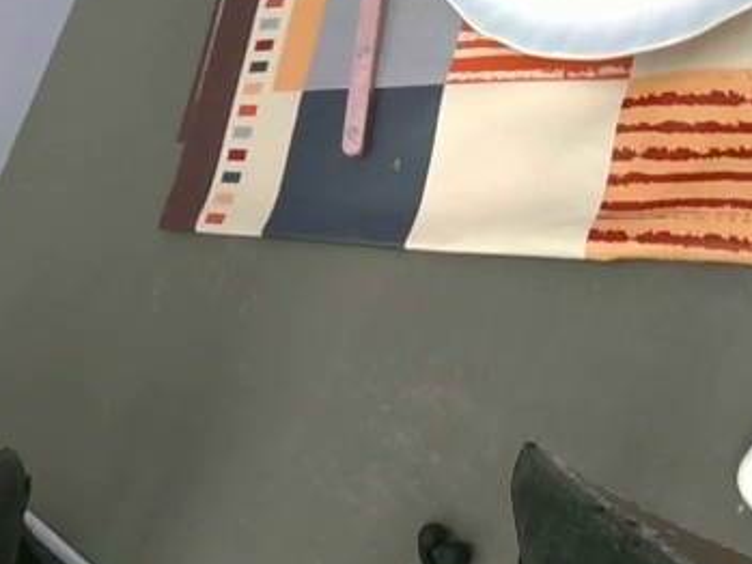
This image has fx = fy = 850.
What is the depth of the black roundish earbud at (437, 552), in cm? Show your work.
Physical size ≈ 2.4 cm
Endpoints: (419, 552), (472, 552)
Size in pixels = 472 − 419 = 53 px
Depth = focal length × physical size ÷ size in pixels = 850 × 2.4 ÷ 53 = 38.5 cm
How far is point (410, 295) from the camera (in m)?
0.422
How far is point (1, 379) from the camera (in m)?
0.592
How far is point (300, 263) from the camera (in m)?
0.465
